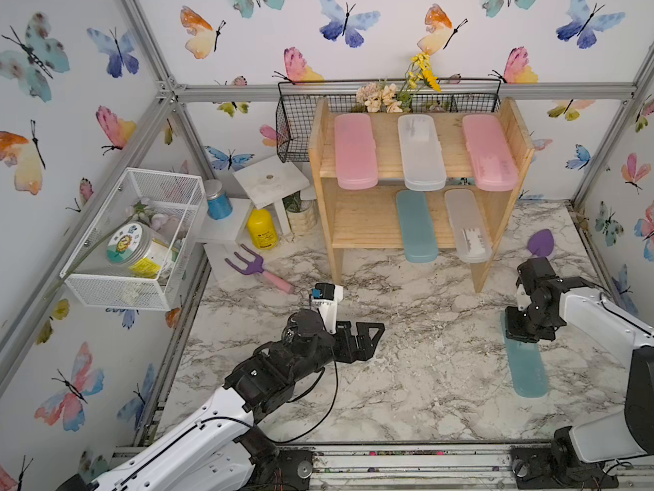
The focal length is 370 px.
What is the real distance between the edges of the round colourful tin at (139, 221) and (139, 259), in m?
0.07
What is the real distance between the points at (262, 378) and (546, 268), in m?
0.56
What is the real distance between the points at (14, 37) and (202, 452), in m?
0.70
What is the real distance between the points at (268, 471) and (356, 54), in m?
0.90
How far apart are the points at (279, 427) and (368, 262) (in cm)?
47.6
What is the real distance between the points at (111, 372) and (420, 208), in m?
0.75
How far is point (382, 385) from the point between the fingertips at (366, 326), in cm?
19.1
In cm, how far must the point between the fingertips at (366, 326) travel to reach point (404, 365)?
19.6
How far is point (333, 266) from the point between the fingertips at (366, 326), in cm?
21.3
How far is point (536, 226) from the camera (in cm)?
118.8
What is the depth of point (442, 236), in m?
0.87
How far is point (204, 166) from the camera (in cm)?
112.2
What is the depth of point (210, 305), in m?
1.00
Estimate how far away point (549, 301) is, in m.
0.66
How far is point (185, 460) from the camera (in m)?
0.46
